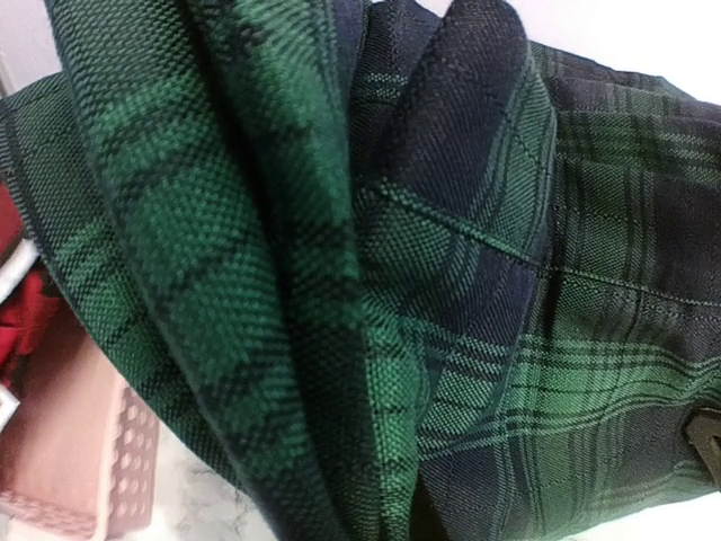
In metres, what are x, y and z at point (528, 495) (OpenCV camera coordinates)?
(0.064, 0.086, 0.125)

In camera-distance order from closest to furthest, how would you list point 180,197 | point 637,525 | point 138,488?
point 180,197 → point 138,488 → point 637,525

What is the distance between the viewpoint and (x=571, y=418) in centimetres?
12.3

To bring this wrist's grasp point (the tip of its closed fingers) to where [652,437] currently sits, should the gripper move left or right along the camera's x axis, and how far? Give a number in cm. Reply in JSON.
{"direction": "right", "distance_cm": 13.3}

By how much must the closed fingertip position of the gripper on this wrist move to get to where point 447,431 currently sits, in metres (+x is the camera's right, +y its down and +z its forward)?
(0.021, -0.011, 0.005)

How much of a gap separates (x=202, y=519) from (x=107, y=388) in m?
0.124

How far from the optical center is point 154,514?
0.198 metres

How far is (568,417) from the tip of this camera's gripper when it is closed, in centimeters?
8.0

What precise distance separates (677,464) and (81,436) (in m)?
0.382

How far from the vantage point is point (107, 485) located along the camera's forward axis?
0.473 feet

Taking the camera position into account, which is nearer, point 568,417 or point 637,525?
point 568,417

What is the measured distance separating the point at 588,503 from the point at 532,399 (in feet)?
0.267

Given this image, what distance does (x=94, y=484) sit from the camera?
197mm

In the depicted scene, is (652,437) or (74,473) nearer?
(652,437)

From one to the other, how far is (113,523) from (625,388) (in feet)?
0.855

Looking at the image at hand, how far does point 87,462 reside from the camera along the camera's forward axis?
20.4cm

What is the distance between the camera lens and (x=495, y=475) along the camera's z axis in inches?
4.40

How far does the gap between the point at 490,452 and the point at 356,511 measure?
2.66 inches

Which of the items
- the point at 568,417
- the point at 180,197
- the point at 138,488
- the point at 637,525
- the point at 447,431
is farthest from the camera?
the point at 637,525

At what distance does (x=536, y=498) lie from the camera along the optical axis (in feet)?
0.415

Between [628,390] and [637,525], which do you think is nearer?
[628,390]

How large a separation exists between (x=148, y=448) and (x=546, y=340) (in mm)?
246

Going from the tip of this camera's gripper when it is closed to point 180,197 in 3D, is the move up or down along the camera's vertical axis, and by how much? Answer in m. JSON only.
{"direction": "up", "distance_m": 0.064}

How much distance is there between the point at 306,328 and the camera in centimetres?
5.6

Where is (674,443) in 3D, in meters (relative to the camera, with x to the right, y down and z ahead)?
(0.150, 0.081, 0.132)

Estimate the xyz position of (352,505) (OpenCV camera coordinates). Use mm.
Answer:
(-3, 40, 58)

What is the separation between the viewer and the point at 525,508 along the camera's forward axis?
125mm
